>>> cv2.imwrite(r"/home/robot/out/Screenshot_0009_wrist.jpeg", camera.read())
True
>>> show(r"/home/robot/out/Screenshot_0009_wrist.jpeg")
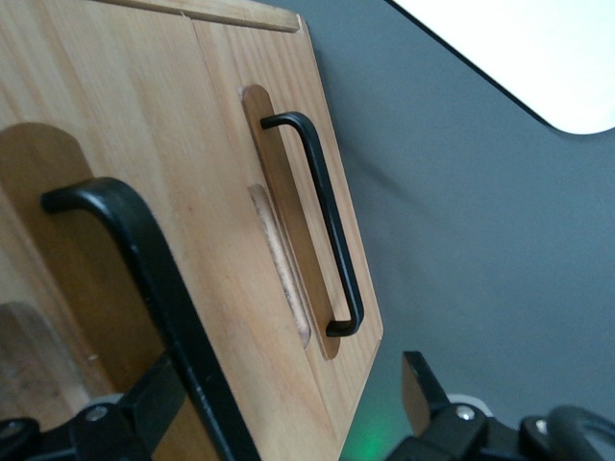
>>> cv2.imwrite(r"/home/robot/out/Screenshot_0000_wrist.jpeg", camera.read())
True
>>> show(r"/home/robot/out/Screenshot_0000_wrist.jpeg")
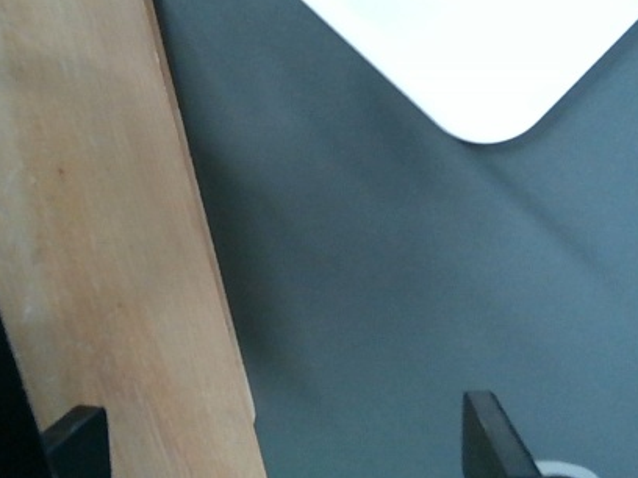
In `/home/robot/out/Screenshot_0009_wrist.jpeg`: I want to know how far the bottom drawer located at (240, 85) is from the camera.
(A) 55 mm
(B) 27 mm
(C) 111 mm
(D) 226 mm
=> D
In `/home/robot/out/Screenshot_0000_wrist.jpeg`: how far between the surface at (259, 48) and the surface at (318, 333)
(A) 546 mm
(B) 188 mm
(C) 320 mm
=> B
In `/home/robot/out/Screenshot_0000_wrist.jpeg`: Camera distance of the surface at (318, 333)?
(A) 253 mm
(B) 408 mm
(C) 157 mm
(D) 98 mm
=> B
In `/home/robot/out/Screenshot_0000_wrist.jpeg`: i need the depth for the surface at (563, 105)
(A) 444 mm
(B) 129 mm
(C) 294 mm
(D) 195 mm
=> C
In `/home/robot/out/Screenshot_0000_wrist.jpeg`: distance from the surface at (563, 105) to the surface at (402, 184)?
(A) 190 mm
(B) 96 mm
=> B
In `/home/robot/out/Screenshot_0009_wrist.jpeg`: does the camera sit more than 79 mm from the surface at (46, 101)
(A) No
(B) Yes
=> B
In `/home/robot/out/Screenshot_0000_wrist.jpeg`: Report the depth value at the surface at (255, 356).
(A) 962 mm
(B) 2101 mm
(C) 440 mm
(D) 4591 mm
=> C
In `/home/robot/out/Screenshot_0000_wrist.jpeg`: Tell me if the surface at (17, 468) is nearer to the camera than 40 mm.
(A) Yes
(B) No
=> B
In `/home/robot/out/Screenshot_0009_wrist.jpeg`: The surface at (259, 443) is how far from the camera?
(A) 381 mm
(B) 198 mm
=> B
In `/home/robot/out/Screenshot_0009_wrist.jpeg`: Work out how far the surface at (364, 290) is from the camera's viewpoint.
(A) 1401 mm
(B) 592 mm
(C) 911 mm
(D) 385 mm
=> D
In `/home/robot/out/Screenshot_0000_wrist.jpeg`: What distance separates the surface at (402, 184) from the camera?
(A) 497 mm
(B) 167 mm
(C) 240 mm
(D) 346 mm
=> D
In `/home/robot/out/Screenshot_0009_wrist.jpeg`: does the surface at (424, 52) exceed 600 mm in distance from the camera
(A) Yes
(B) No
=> B
